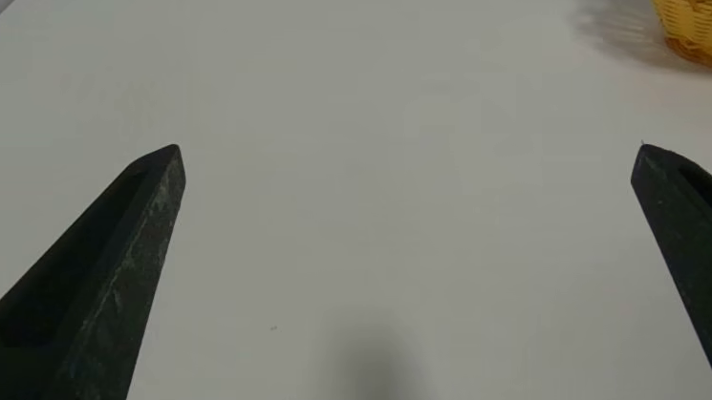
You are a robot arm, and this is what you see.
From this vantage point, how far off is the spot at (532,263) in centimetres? 24.3 cm
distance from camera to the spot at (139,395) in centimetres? 19.8 cm
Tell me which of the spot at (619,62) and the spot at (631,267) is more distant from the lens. the spot at (619,62)
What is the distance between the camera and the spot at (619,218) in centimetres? 26.2 cm
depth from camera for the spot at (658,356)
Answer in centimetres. 21.3 cm
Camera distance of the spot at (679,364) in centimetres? 21.1 cm
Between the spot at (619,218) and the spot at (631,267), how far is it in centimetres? 2.8 cm
